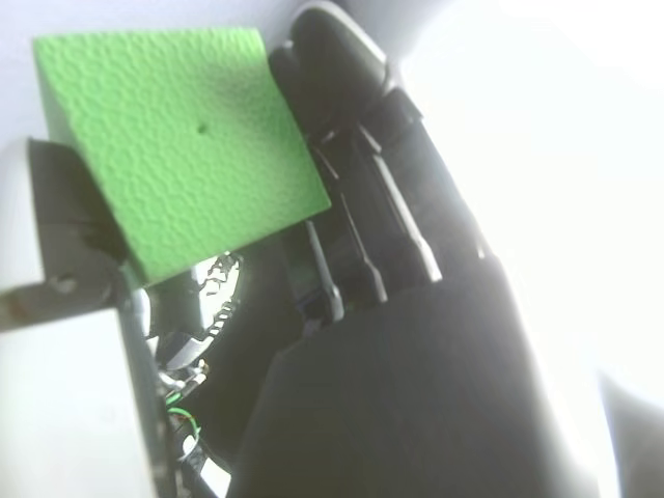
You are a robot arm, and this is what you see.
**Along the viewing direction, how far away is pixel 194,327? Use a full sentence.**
Pixel 194,327 lies at roughly 16 inches from the camera.

